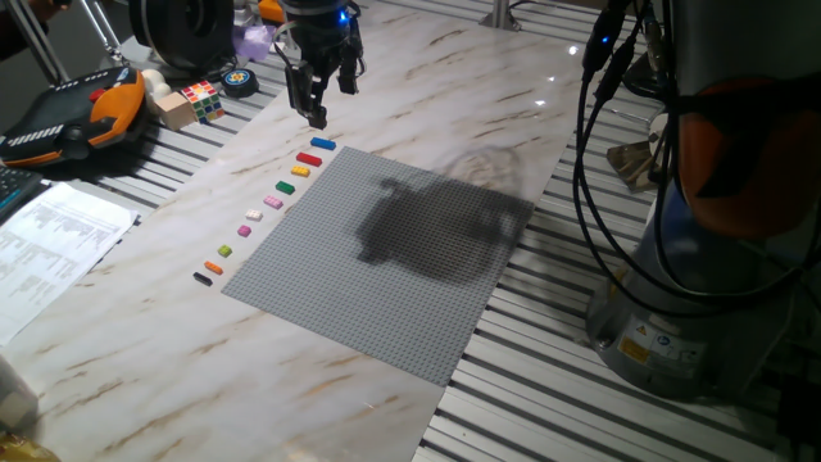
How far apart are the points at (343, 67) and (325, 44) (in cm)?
11.4
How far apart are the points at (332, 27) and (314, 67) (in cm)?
5.7
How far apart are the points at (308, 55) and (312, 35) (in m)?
0.031
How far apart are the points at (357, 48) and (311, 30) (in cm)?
12.3
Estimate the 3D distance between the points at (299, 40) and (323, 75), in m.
0.054
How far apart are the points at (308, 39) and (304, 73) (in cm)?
4.1
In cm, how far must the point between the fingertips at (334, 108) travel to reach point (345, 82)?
4.5
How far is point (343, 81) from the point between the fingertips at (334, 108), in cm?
4.6
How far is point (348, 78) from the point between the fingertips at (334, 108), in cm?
4.8
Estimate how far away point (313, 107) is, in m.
0.775
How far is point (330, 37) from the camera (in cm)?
72.1
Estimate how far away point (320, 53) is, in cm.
74.6
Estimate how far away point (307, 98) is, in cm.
74.9
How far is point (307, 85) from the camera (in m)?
0.740
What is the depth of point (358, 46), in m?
0.825
